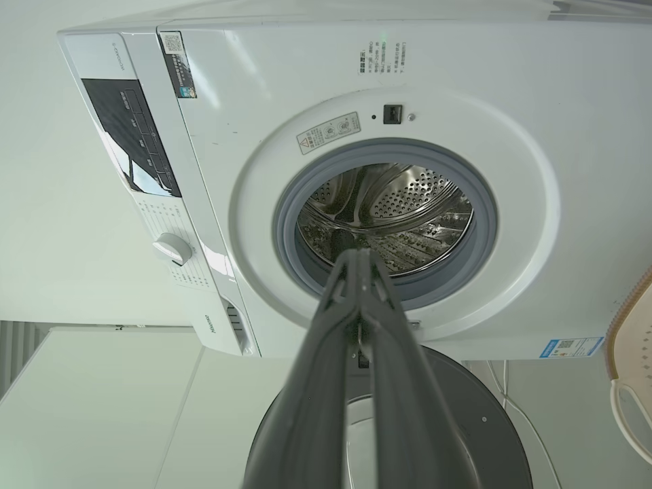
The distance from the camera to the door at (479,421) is 21.8in.
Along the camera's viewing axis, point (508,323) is 23.7in out.
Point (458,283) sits 22.4in from the camera.
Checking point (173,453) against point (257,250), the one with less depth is point (257,250).
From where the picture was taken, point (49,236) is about 51.0in away.
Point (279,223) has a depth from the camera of 19.9in.
